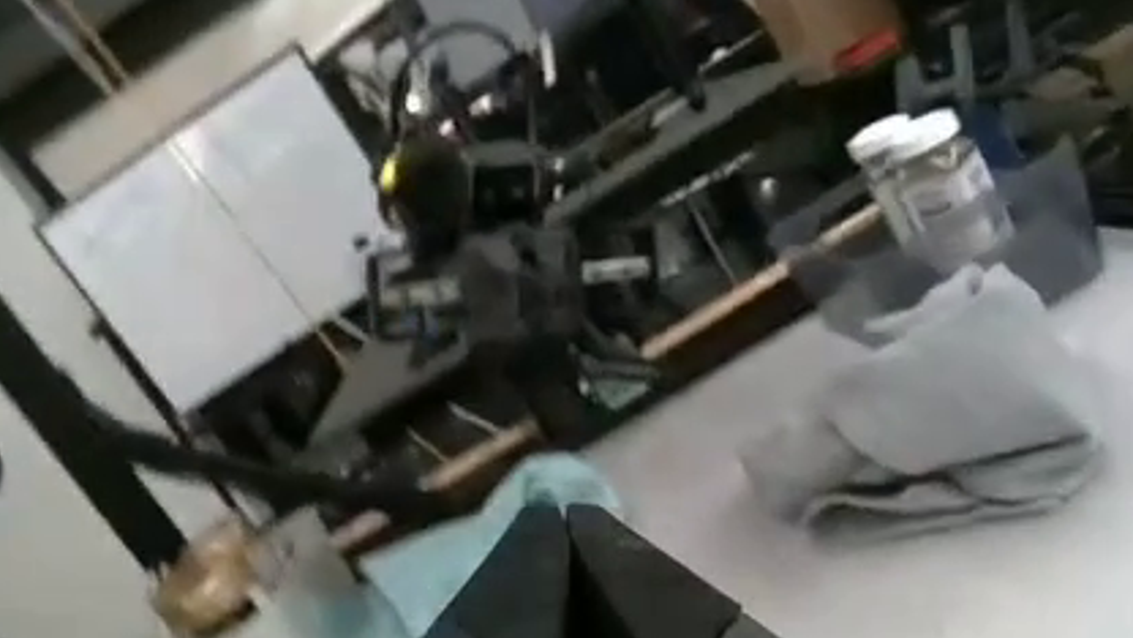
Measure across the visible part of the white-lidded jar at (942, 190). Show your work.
Real span ~ 6.3 cm
Endpoints: (902, 209), (989, 170)
Apparent span = sqrt((989 - 902)**2 + (209 - 170)**2) = 95 px
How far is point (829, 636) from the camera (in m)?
0.38
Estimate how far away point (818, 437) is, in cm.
43.2
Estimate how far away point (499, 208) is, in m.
0.57
